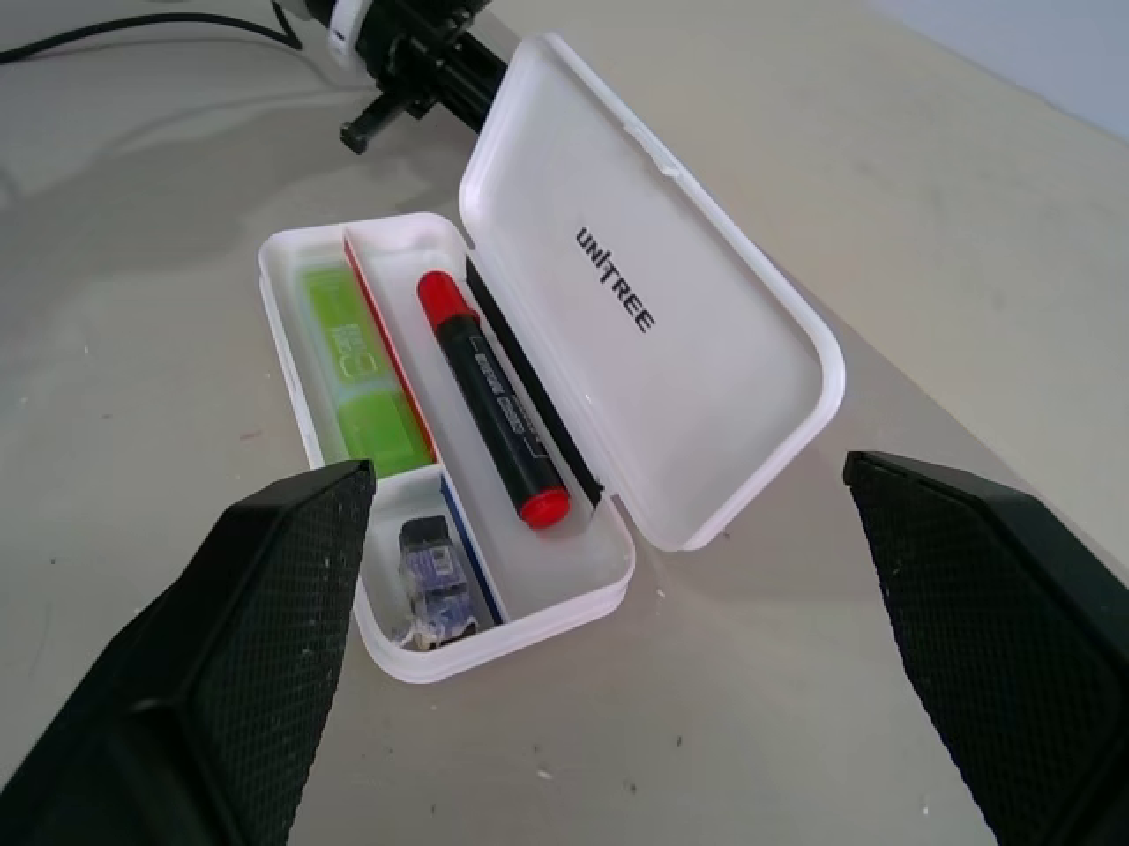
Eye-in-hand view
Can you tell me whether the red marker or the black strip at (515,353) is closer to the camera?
The red marker
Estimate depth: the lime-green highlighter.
234 millimetres
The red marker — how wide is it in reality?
17 millimetres
